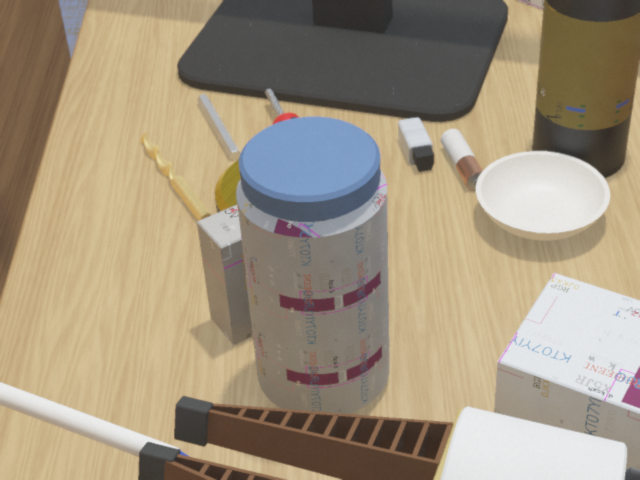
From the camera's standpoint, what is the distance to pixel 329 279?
1.820 ft

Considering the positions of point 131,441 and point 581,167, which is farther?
point 581,167

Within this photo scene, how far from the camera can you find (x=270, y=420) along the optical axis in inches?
20.16

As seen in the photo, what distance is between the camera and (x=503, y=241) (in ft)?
2.37

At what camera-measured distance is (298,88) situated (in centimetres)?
84.3

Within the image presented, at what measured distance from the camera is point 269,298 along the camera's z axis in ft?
1.88

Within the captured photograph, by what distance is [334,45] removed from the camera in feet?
2.90

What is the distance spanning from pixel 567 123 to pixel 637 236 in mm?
81

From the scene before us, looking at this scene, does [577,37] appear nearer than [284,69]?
Yes

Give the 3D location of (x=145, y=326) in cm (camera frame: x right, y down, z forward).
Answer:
(-9.9, 4.9, 68.2)

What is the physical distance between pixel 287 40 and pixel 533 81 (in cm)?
18.3

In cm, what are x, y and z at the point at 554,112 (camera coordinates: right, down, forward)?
(14.4, -7.8, 74.1)

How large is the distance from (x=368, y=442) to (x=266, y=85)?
1.335 ft

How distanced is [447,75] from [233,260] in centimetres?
28.5

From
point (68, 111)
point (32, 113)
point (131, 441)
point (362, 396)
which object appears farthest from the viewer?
point (32, 113)

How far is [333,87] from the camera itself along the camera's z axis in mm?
842

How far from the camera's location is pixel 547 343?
1.865 ft
